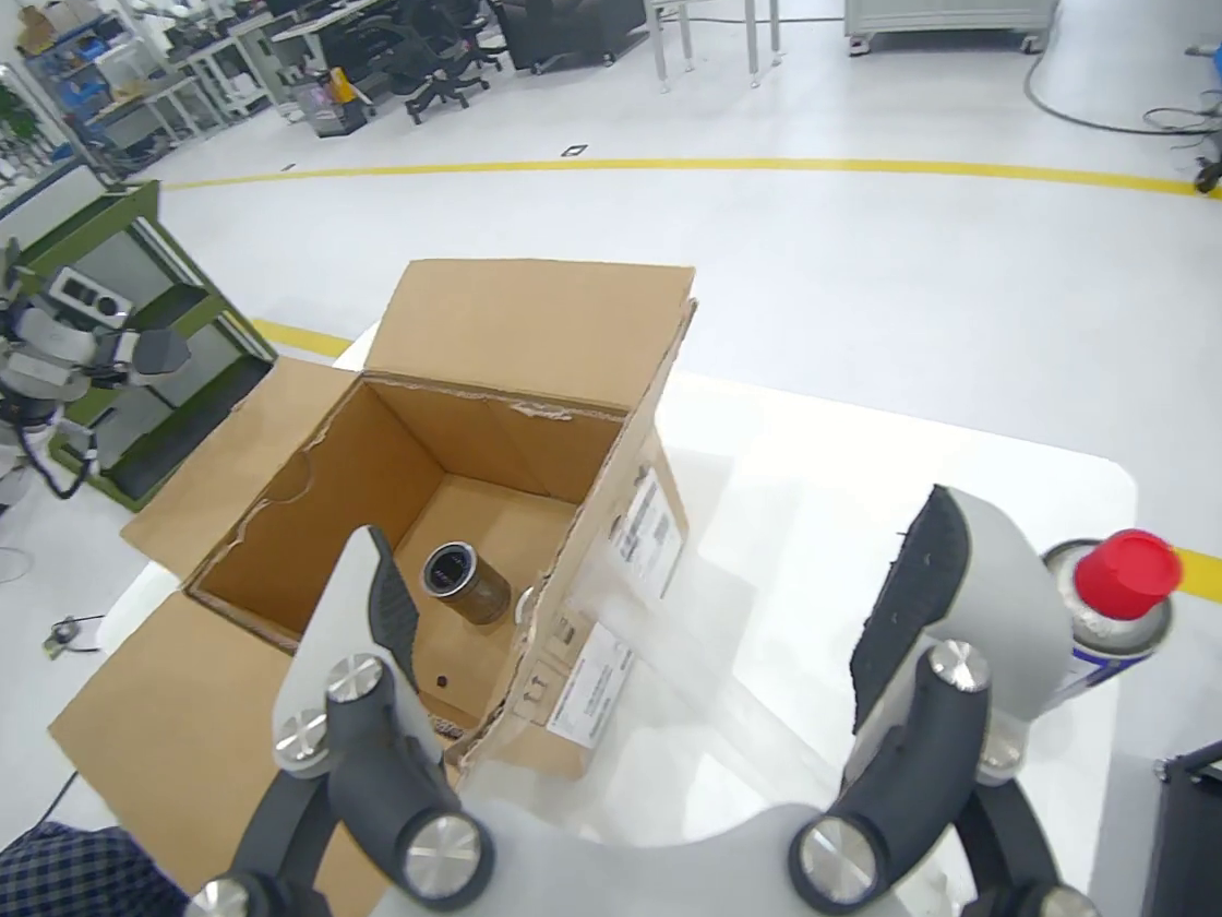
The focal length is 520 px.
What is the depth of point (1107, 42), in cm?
231.2
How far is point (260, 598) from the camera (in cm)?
44.1
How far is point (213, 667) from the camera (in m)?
0.33
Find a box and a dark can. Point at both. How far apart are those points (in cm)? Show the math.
Box: pixel (527, 328), depth ≈ 41.5 cm
Dark can: pixel (469, 584), depth ≈ 42.6 cm
Gap across the image ≈ 21.3 cm
Depth gap = 42.6 - 41.5 = 1.1 cm
Total distance = sqrt(gap across the image^2 + depth gap^2) = sqrt(21.3^2 + 1.1^2) = 21.3 cm
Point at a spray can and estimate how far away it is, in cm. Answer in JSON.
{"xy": [1118, 598], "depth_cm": 21.5}
